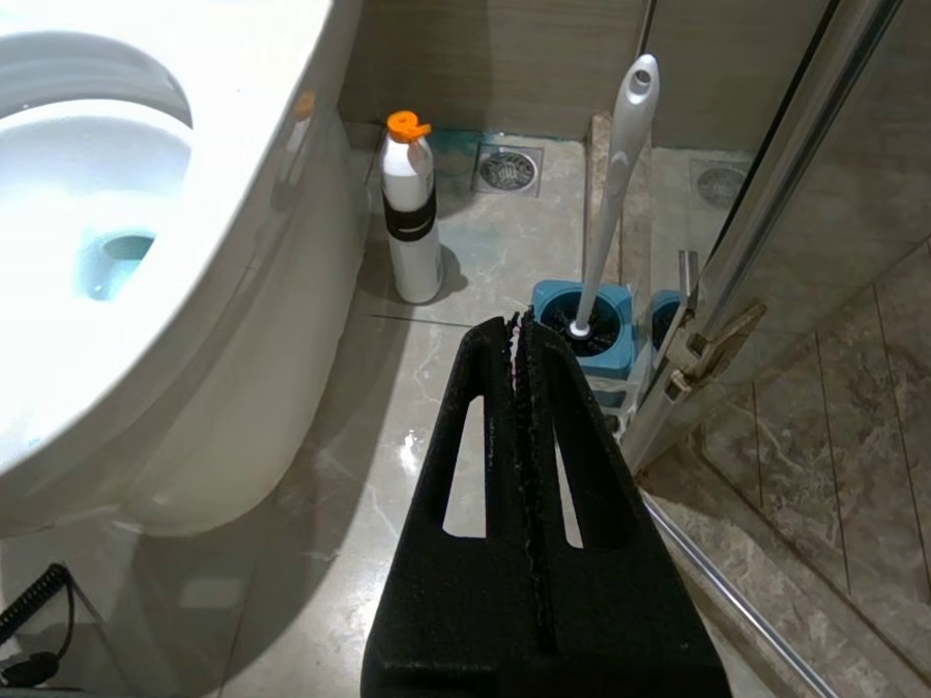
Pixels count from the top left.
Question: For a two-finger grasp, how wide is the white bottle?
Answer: About 5.6 cm

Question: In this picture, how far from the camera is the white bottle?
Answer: About 68.1 cm

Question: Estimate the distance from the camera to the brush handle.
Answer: About 43.6 cm

